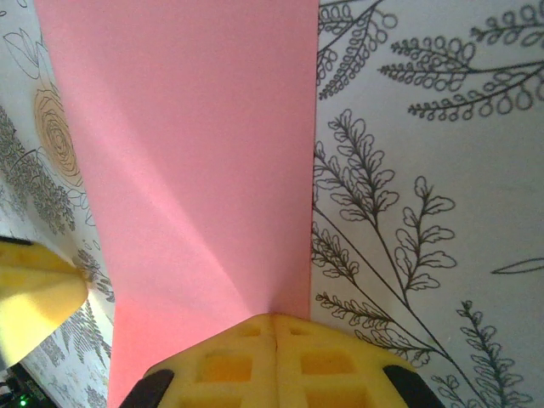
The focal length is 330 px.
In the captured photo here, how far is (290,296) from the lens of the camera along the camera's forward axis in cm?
8.4

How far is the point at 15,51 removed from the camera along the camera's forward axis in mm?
126

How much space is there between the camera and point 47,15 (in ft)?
0.344

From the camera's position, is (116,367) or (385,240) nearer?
(385,240)

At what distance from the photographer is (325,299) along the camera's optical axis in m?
0.078

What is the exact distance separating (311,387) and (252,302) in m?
0.039

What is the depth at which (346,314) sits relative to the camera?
2.99 inches

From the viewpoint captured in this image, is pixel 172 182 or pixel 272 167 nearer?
pixel 272 167

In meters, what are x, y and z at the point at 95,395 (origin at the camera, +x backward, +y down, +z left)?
(-0.247, 0.145, 0.135)

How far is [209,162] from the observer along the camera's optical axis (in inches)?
3.31

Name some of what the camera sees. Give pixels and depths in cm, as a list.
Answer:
- paper [188,153]: 8.8 cm

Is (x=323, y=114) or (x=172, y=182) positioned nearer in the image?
(x=323, y=114)

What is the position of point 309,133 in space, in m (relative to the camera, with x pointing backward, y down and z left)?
(-0.065, -0.014, -0.007)

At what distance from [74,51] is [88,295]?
118mm

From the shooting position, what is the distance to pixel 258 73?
0.067 metres

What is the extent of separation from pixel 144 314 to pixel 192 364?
83mm

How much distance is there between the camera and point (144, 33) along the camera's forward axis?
0.082 meters

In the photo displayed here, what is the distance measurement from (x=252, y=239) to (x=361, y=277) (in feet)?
0.096
